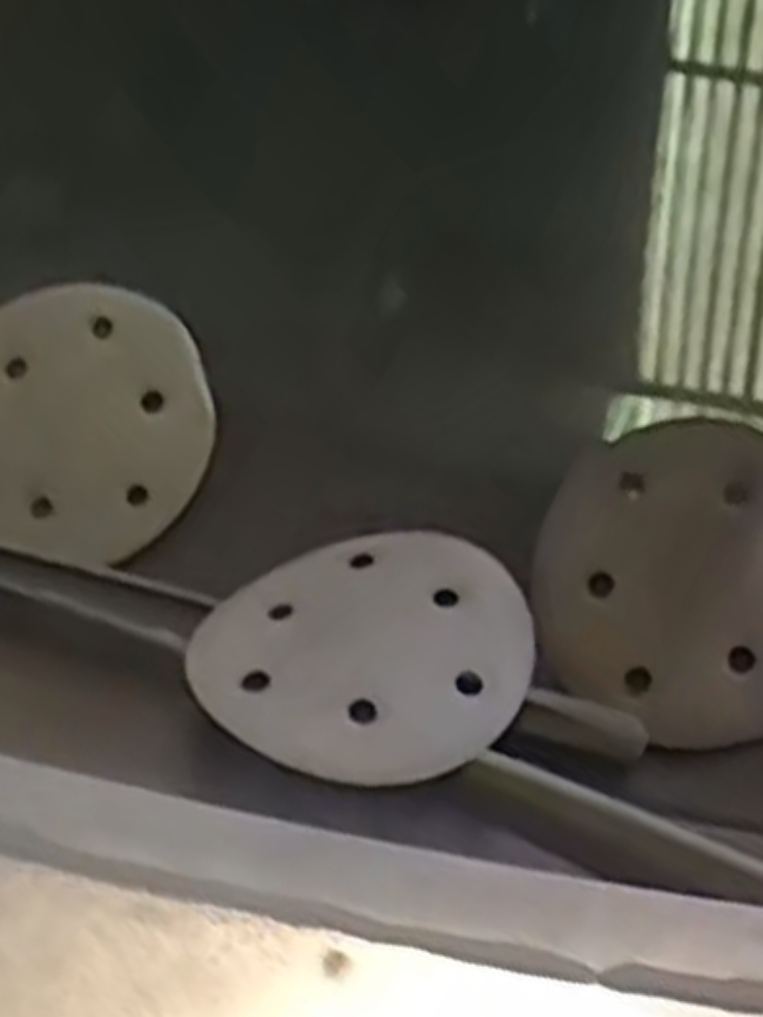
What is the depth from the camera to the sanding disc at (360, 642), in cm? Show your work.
Opposite edges: (185, 655), (536, 655)
Actual size parallel to the image plane ≈ 12.5 cm
Size in pixels = 536 − 185 = 351 px
Focal length ≈ 1490 px
Depth = focal length × actual size ÷ size in pixels = 1490 × 12.5 ÷ 351 = 53.1 cm
